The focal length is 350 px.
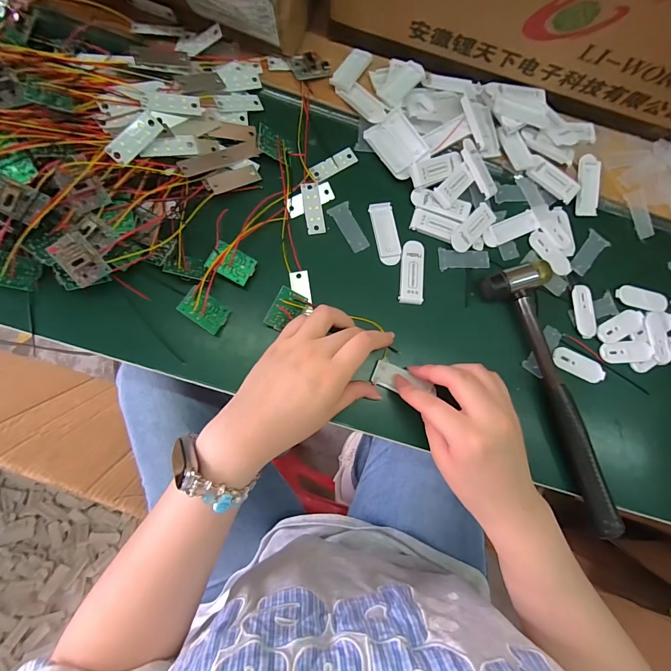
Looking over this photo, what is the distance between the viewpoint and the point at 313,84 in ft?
1.113

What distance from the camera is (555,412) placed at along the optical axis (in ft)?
1.012

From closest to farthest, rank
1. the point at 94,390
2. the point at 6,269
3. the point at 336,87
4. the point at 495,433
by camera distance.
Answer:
the point at 495,433, the point at 6,269, the point at 336,87, the point at 94,390

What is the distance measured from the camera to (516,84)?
1.122 ft

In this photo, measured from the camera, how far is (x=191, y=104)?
0.296 meters

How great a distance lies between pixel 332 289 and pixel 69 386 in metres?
0.606

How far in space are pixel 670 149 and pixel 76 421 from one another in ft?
2.768

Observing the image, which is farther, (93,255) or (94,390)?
(94,390)

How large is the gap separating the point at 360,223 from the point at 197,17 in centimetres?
23.6

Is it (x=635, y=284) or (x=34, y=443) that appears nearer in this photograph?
(x=635, y=284)

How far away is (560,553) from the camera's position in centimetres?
26.1

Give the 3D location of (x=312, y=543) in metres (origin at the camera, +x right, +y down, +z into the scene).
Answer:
(-0.022, 0.197, 0.336)

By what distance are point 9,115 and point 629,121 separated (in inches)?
21.08

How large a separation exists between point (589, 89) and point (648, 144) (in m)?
0.097

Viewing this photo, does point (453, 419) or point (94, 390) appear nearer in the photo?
point (453, 419)

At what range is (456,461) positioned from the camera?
0.258 meters

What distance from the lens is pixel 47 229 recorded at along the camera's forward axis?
0.265m

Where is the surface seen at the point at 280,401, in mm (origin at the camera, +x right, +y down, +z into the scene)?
(-39, 46, 250)

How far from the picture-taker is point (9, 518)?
71.2cm

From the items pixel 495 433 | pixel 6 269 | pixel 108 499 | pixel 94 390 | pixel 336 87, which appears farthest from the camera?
pixel 94 390

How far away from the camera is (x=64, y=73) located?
10.37 inches

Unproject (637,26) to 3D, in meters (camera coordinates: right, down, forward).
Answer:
(0.229, -0.235, 0.270)

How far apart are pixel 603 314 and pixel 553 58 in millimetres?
233
